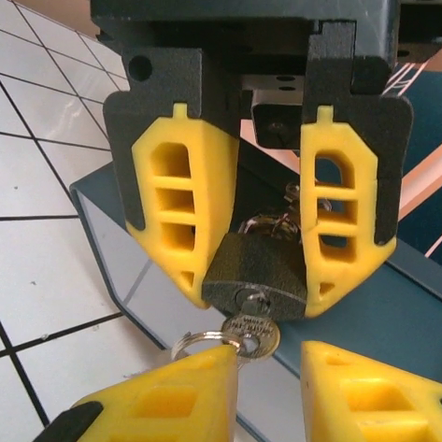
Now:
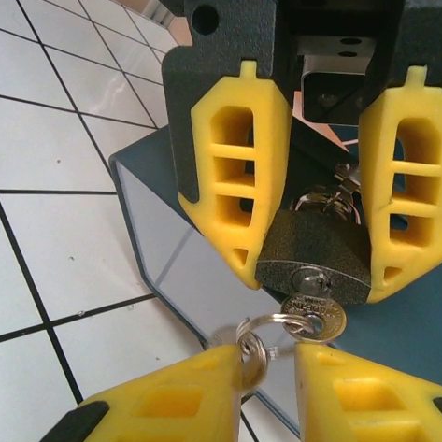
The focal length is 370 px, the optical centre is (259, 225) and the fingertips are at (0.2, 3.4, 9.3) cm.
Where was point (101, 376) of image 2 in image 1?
[67, 397]
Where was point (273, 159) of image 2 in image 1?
[210, 188]
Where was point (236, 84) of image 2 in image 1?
[171, 124]
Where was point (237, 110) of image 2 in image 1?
[175, 146]
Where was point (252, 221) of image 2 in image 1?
[196, 246]
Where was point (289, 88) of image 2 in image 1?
[230, 121]
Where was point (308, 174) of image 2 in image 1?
[261, 197]
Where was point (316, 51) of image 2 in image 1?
[259, 87]
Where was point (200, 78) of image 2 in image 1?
[138, 118]
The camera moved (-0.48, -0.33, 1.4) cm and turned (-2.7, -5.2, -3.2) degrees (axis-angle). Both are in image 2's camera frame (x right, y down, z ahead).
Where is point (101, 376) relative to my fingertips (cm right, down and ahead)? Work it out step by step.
Same point in image 1: (67, 397)
Lens distortion: small, but the parallax is too slight for a reliable depth
Depth by eye ≈ 21.5 cm
Right of the camera = (x − centre x) × depth / focal length = (101 − 259) × 21.5 / 370 = -9.2 cm
Down from the camera = (y − centre y) × depth / focal length = (376 − 225) × 21.5 / 370 = 8.8 cm
From the fingertips = (right, down, depth) − fingertips = (-9.2, 8.8, 21.5) − (0.2, 3.4, 9.3) = (-9.4, 5.4, 12.2) cm
Would the fingertips close on that exact spot? no
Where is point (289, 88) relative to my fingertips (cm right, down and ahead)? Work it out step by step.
Same point in image 1: (230, 121)
Lens distortion: small
With the camera's turn undone = (230, 121) rotated by (2.7, 5.2, 3.2) degrees = (270, 102)
Disparity in x = 270 − 289 = -19 px
Pixels from centre = 270 − 259 = 11 px
Depth = (focal length × move right − pixels from centre × move ahead) / disparity = (370 × (-0.48) − 11 × 1.4) / (-19) = (-177.6 − 15.4) / (-19) = -193 / (-19) = 10.2 cm
Right of the camera = (x − centre x) × depth / focal length = (289 − 259) × 10.2 / 370 = 0.8 cm
Down from the camera = (y − centre y) × depth / focal length = (88 − 225) × 10.2 / 370 = -3.8 cm
From the fingertips = (right, down, depth) − fingertips = (0.8, -3.8, 10.2) − (0.2, 3.4, 9.3) = (0.6, -7.2, 0.9) cm
Would the fingertips close on that exact spot? no
